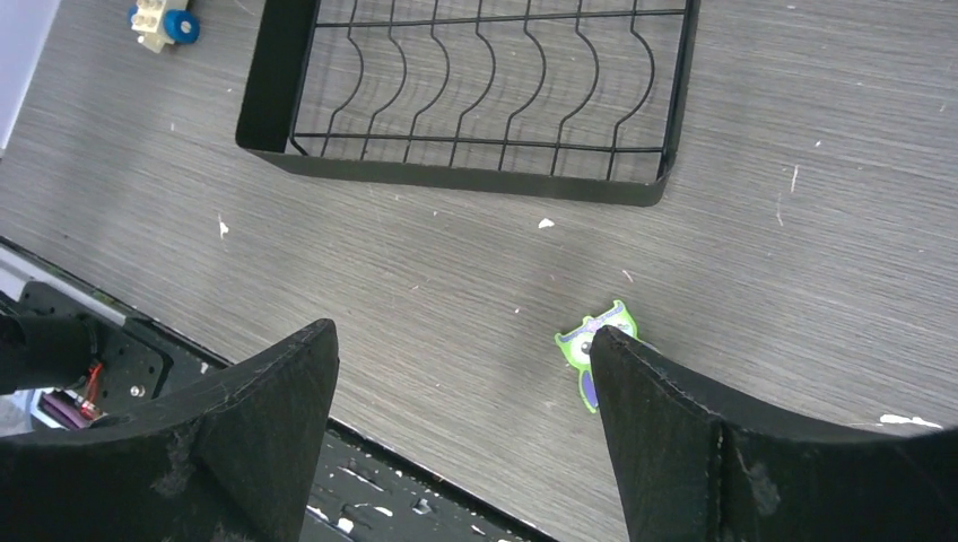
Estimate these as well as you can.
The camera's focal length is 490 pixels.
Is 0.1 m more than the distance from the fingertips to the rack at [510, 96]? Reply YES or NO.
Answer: NO
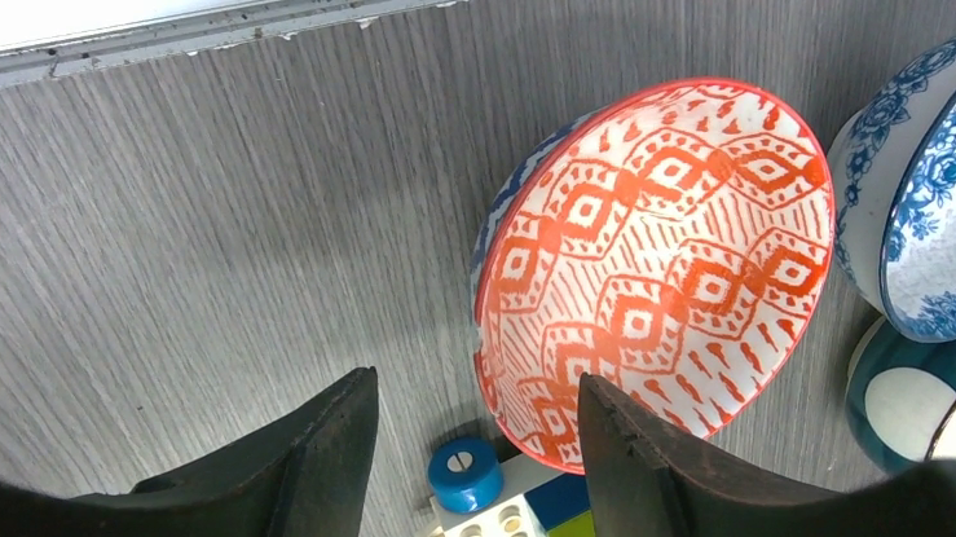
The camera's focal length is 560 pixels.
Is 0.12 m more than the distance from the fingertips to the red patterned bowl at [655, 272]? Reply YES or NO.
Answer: YES
